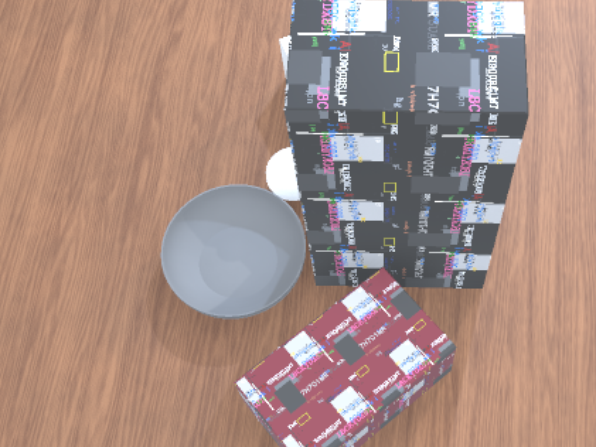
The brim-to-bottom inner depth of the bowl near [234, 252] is 2.6 cm.
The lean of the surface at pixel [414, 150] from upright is 0°.
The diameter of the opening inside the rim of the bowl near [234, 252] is 10.9 cm.
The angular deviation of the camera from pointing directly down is 26°.
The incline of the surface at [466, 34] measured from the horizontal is 0°.
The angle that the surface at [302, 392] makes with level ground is 0°.
